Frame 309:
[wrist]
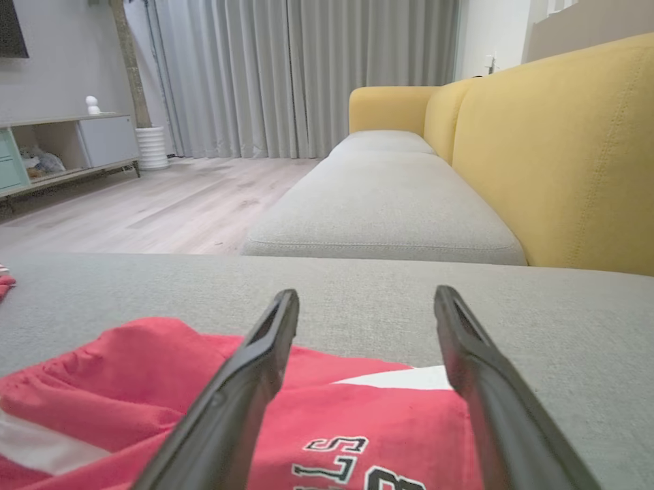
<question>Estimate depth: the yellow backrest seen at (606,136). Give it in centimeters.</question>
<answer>46</answer>
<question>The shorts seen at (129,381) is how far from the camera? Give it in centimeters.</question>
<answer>19</answer>
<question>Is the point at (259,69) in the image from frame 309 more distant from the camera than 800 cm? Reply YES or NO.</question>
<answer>NO</answer>
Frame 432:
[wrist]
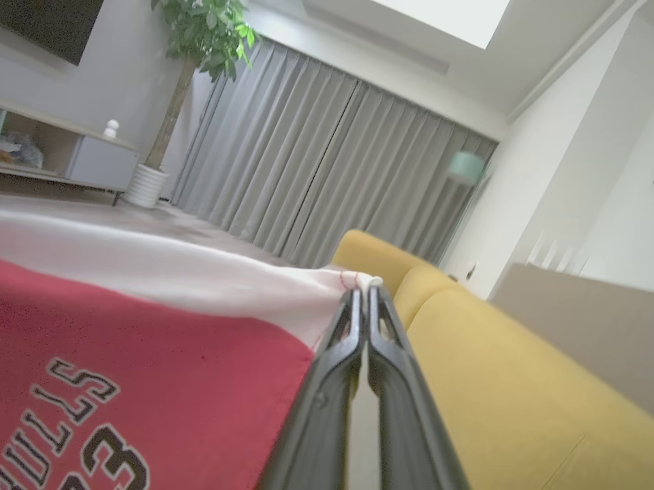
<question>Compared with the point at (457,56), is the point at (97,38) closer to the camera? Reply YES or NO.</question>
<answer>YES</answer>
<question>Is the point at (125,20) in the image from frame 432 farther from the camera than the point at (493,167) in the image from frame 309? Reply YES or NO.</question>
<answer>YES</answer>
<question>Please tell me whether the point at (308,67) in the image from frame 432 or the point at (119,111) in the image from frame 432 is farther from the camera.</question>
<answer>point at (308,67) in the image from frame 432</answer>
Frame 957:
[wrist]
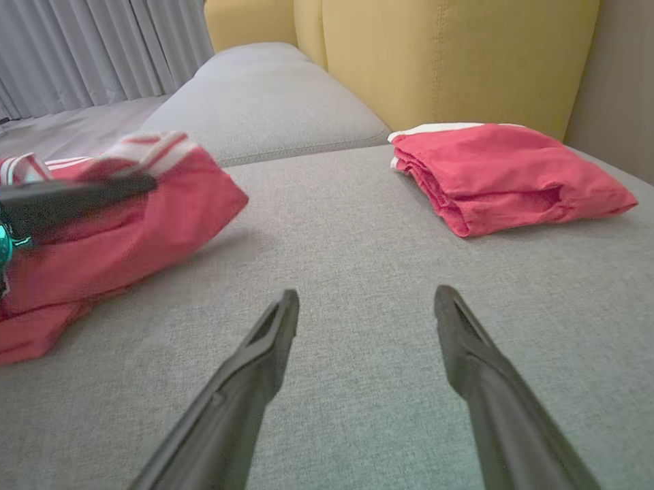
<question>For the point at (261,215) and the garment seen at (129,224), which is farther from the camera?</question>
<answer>point at (261,215)</answer>
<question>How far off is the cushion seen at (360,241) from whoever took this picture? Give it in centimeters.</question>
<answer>26</answer>
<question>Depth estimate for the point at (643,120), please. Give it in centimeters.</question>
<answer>48</answer>
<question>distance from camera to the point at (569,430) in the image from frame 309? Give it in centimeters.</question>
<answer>19</answer>
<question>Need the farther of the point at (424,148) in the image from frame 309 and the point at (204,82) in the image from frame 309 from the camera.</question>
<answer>point at (204,82) in the image from frame 309</answer>
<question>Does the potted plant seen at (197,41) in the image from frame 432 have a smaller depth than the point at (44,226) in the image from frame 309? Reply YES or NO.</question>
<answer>NO</answer>
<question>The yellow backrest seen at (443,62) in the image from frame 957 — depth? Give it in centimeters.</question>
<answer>54</answer>
